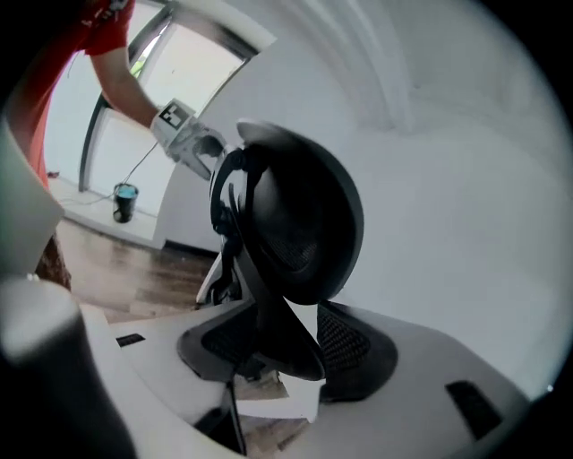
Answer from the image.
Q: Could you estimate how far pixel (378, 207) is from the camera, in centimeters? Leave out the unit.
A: 87.7
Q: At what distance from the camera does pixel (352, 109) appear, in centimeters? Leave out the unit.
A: 100.1
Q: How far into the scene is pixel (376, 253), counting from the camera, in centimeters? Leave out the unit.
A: 80.4
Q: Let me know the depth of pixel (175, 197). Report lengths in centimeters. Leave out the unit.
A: 90.1
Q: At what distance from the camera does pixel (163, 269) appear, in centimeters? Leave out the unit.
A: 88.8
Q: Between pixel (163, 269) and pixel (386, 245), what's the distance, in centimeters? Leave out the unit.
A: 173.1
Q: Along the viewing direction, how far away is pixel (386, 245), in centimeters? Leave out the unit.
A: 77.7
